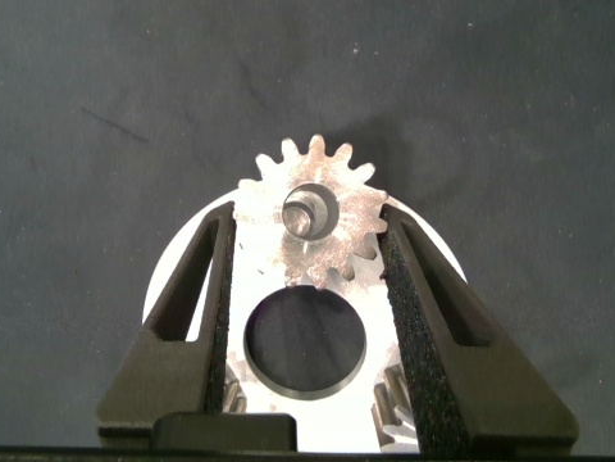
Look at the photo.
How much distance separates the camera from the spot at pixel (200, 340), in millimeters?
Roughly 74 millimeters
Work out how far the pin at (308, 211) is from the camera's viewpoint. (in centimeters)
Roughly 11.0 centimeters
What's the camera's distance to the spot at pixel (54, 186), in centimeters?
Roughly 16.9 centimeters
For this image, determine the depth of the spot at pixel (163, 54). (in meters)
Roughly 0.162 meters
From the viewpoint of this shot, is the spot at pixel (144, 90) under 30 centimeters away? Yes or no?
Yes
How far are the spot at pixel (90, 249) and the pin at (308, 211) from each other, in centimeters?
Roughly 11.4 centimeters
